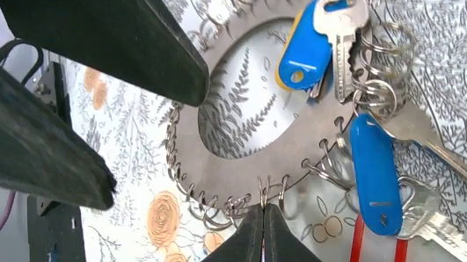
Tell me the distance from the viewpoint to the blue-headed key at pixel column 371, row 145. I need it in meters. 0.134
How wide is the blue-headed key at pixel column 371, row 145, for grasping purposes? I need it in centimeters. 1.6
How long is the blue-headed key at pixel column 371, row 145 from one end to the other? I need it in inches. 1.8
